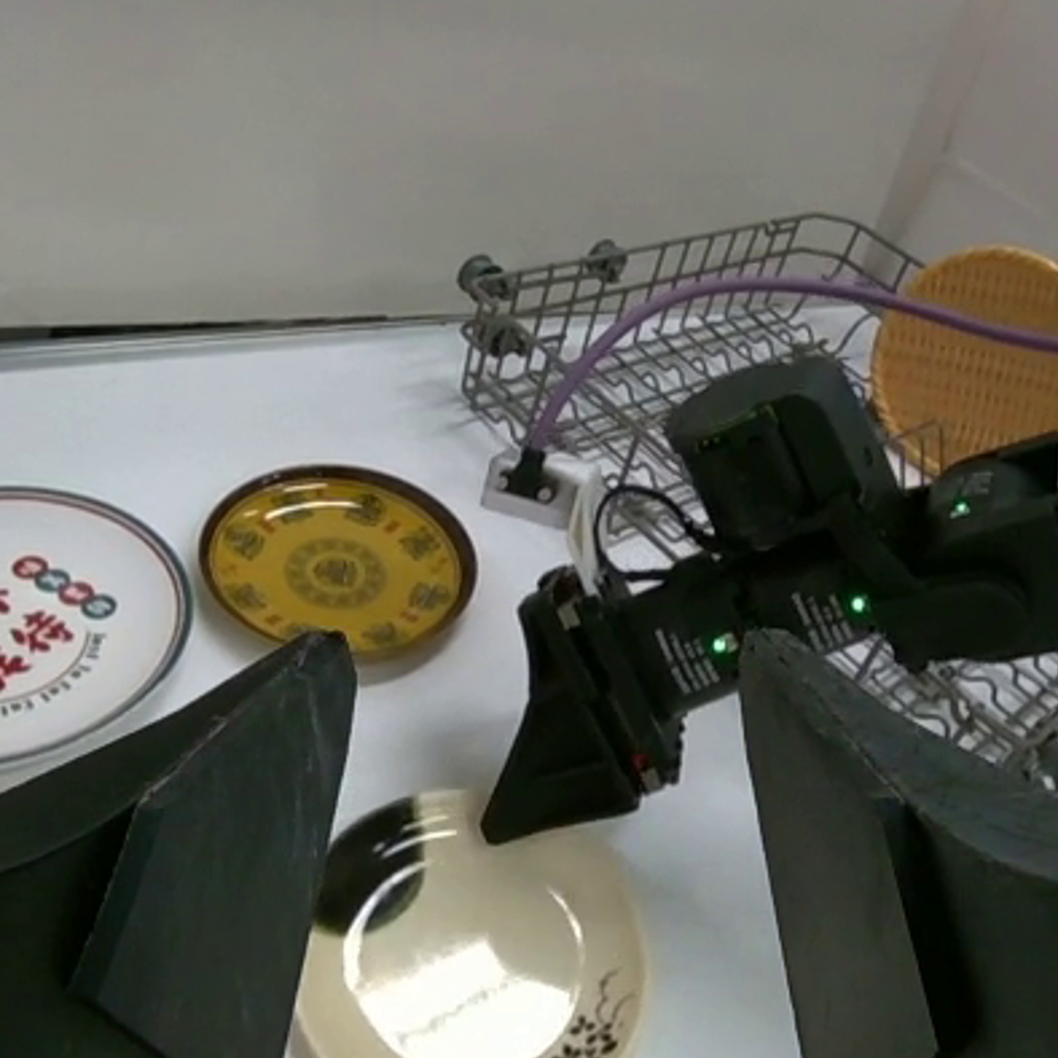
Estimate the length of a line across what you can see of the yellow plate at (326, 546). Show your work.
Real size ≈ 14.9 cm
Edge pixels: (207, 528), (471, 590)
Size in pixels = √((471 − 207)² + (590 − 528)²) = 271 px
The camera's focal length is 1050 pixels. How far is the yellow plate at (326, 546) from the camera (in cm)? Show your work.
Depth = focal length × real size / size in pixels = 1050 × 14.9 / 271 = 57.7 cm
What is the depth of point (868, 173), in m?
0.99
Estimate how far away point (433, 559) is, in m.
0.61
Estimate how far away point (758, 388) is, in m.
0.40
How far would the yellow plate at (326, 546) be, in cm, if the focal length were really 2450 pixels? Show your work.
Depth = focal length × real size / size in pixels = 2450 × 14.9 / 271 = 134.7 cm
